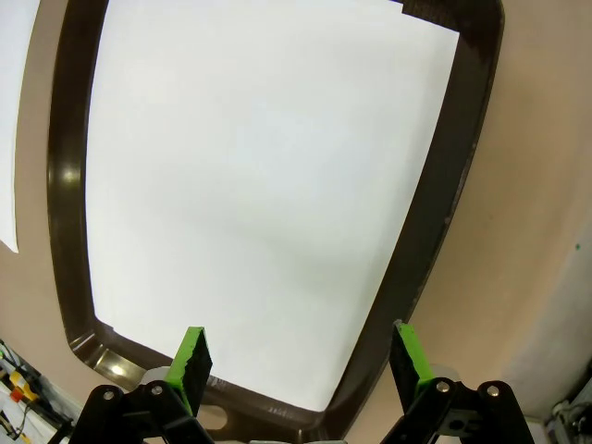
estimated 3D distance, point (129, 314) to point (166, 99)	19.1 centimetres
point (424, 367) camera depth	10.1 centimetres
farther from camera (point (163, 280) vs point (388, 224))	point (163, 280)
